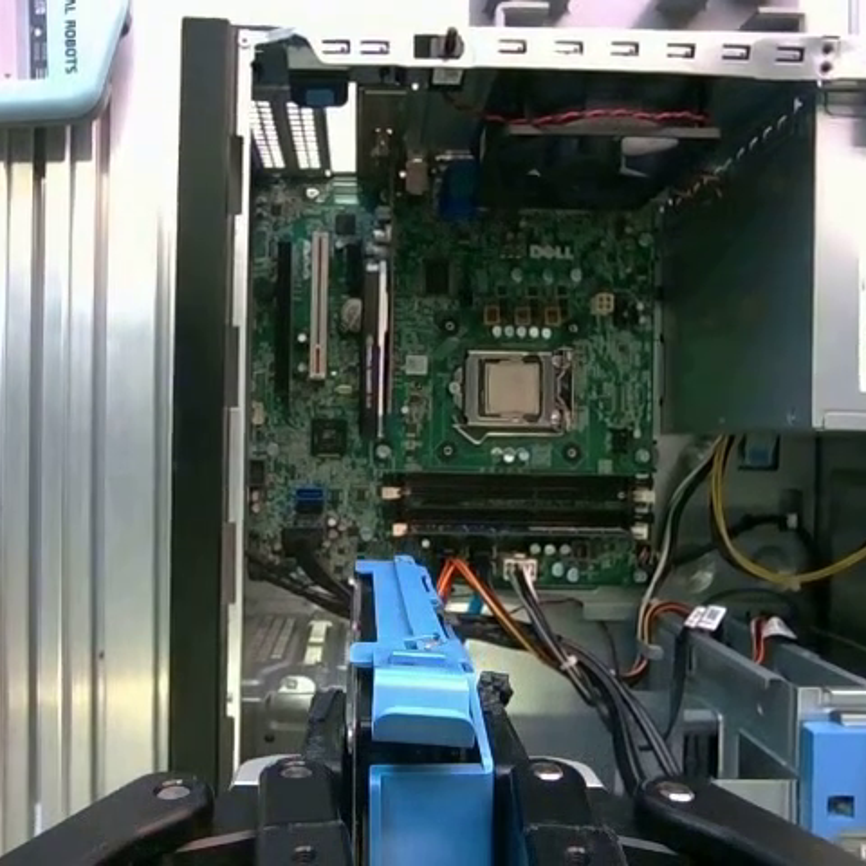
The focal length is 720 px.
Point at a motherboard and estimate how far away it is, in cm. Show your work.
Pixel: (450, 388)
Endpoints: (436, 559), (464, 210)
Size in pixels = √((464 - 436)² + (559 - 210)²) = 350 px
True size ≈ 20.7 cm
Distance from the camera = focal length × true size / size in pixels = 720 × 20.7 / 350 = 42.6 cm
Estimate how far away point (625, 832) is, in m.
0.105
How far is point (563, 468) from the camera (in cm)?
42.8
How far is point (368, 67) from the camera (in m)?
0.277
